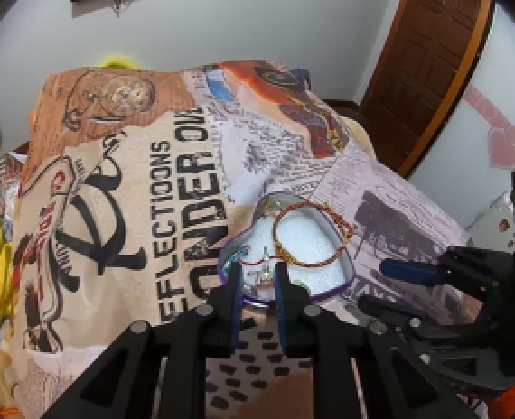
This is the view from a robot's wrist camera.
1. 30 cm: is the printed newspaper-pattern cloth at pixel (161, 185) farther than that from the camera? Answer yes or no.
No.
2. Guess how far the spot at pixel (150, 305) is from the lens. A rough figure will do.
13 cm, roughly.
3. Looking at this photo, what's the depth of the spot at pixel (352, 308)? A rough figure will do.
The depth is 15 cm.
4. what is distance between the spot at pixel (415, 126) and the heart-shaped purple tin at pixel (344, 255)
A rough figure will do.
Close to 188 cm.
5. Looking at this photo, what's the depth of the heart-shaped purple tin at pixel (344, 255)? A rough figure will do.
Looks like 16 cm.
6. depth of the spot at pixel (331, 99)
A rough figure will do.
177 cm.
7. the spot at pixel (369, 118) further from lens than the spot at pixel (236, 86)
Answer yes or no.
Yes.
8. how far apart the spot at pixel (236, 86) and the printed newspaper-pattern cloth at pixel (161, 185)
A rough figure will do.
Approximately 41 cm.
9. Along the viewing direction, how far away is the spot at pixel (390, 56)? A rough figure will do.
128 cm from the camera.
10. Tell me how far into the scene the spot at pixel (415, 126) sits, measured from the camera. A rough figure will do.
About 136 cm from the camera.
